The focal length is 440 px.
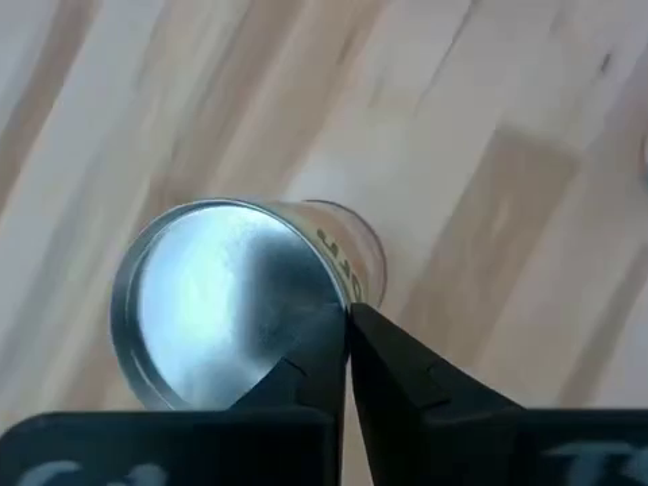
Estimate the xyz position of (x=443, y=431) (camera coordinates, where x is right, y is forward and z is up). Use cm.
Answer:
(1.4, 5.3, -2.3)

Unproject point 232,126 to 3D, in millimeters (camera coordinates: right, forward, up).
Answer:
(-56, 267, 72)

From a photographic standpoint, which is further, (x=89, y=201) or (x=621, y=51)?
(x=89, y=201)

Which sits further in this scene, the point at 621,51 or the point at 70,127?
the point at 70,127

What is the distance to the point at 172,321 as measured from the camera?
0.393 ft

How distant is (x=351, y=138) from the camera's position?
0.255m

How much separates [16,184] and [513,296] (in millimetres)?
328

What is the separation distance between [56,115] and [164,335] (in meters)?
0.248

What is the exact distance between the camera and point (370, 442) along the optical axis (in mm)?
87

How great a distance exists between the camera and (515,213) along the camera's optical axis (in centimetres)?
23.7

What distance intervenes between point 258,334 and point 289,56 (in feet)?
0.658

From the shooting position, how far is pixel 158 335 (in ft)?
0.395

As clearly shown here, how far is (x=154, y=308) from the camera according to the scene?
121mm

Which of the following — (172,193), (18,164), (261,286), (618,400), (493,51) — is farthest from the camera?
(18,164)

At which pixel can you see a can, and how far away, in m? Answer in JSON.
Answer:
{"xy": [223, 320], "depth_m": 0.118}

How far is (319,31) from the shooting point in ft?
0.854

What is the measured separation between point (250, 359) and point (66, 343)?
0.224 metres

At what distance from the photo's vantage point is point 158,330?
0.120 metres
